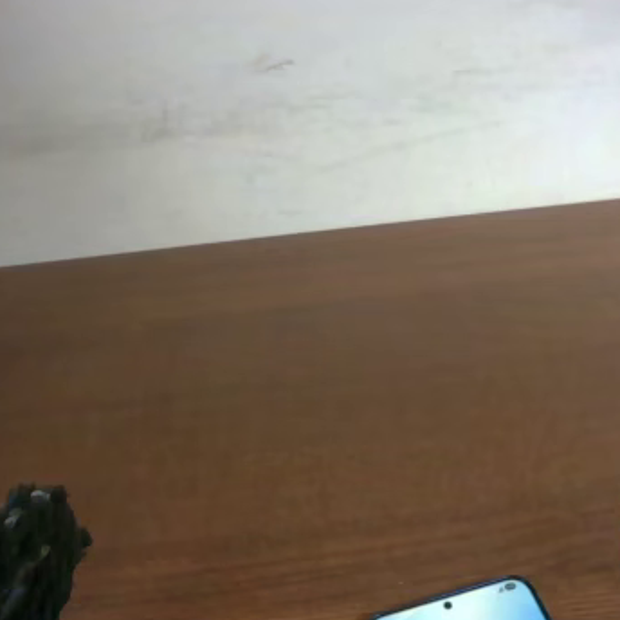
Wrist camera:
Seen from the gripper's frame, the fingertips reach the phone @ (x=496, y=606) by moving 2.3 inches right, 5.8 inches down and 3.7 inches forward.
